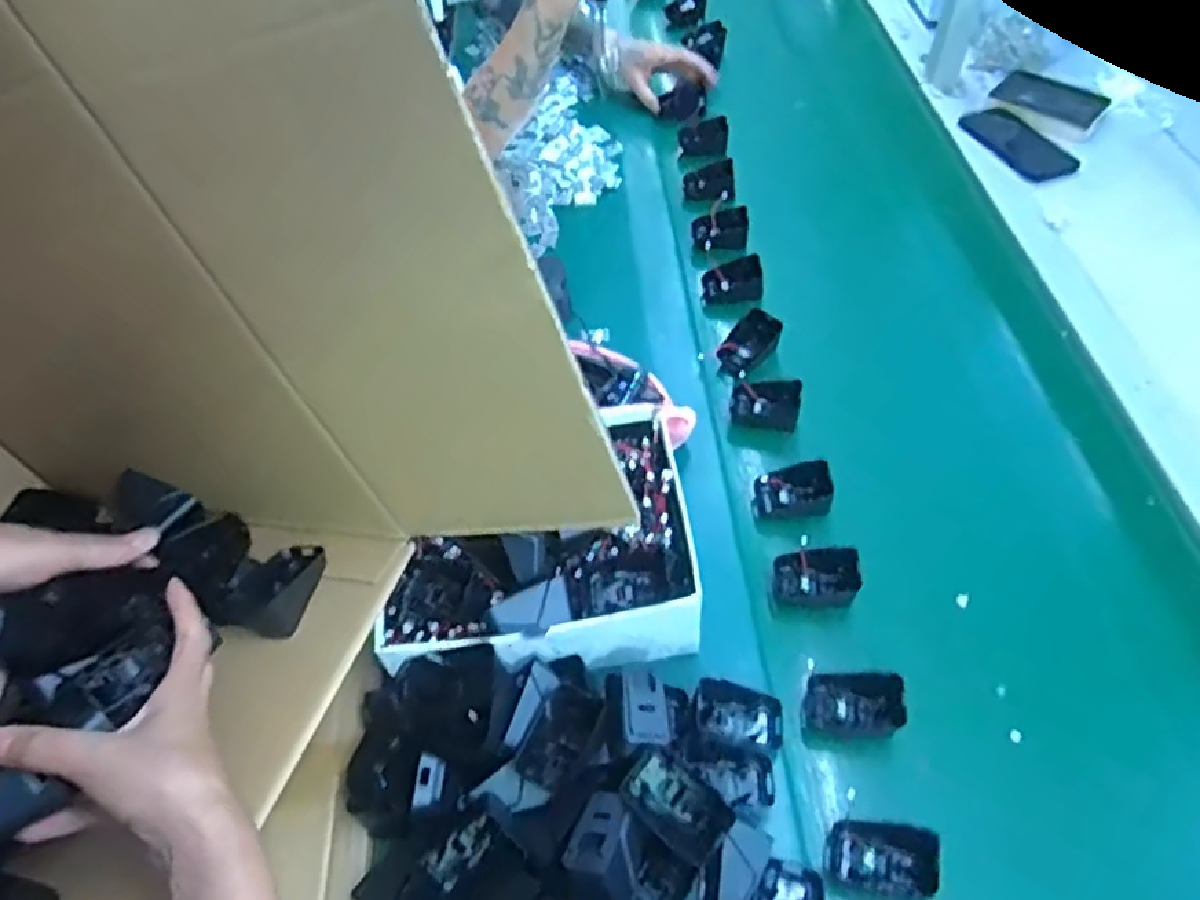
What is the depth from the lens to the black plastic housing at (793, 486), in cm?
74.3
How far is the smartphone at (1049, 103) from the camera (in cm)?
119.2
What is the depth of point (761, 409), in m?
0.79
